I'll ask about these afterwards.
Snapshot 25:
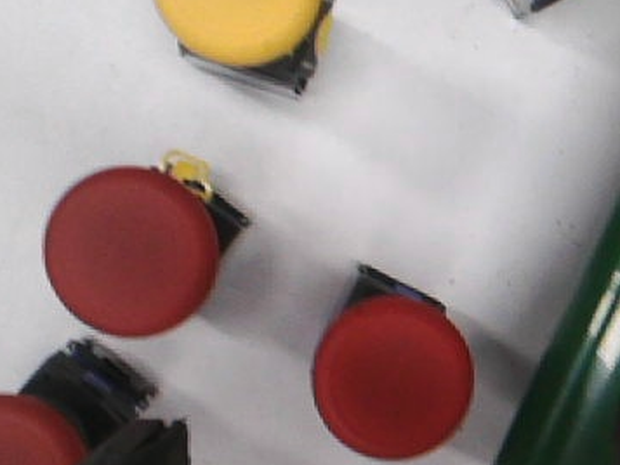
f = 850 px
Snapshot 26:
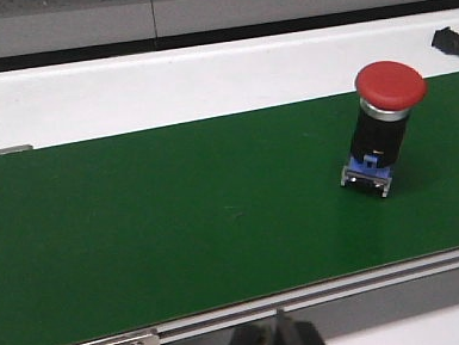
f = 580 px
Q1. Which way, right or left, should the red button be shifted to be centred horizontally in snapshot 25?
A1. right

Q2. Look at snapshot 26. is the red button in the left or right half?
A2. right

